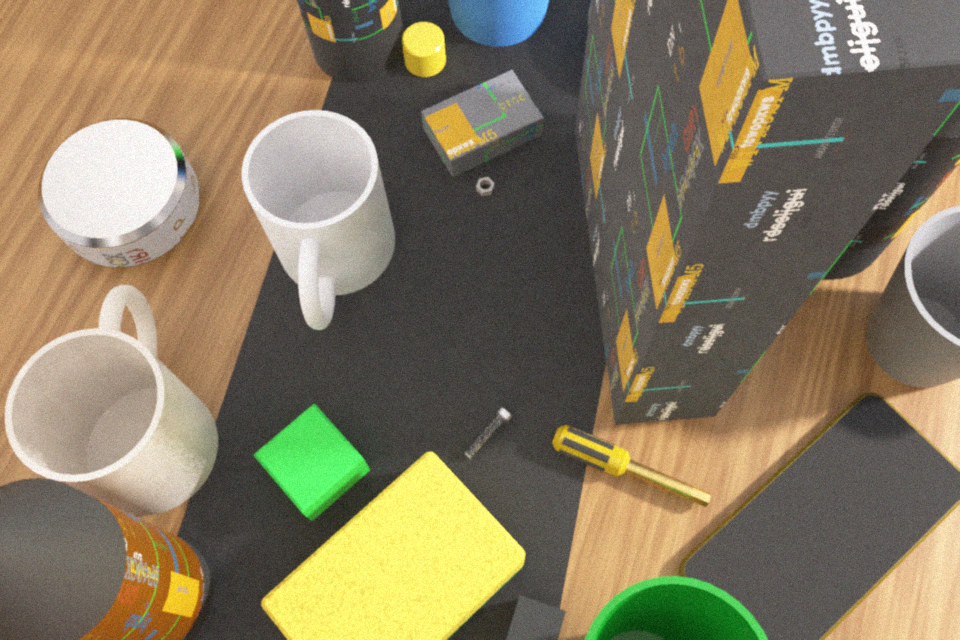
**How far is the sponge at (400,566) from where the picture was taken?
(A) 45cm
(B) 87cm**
A

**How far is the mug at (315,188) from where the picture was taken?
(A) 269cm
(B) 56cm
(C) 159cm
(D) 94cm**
B

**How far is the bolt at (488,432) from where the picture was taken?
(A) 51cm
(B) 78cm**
A

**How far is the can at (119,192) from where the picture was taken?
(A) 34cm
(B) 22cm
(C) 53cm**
C

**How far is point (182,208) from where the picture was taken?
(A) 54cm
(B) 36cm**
A

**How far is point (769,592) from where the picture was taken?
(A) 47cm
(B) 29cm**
A

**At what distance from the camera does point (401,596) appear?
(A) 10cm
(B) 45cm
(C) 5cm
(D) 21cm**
B

